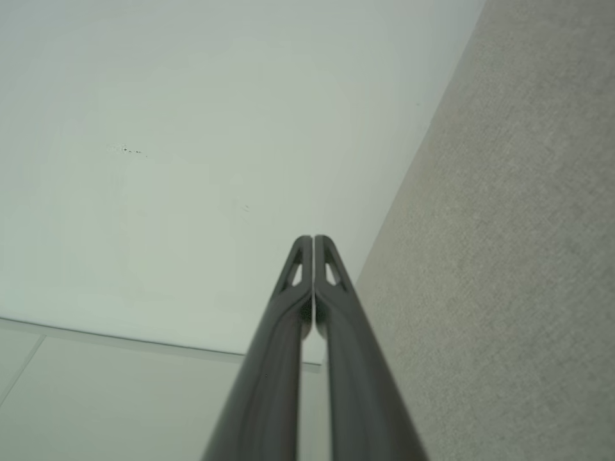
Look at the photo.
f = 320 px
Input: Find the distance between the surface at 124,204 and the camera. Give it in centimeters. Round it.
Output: The surface at 124,204 is at a depth of 76 cm.
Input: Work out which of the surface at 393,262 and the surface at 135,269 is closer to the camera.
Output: The nearer to the camera, of the surface at 393,262 and the surface at 135,269, is the surface at 393,262.
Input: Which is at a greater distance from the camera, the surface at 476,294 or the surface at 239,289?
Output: For the surface at 476,294 versus the surface at 239,289, the deeper object is the surface at 239,289.
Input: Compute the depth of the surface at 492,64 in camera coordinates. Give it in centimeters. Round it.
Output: Along the camera's viewing axis, the surface at 492,64 is 26 cm out.
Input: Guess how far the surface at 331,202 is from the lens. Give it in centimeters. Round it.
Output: Along the camera's viewing axis, the surface at 331,202 is 71 cm out.
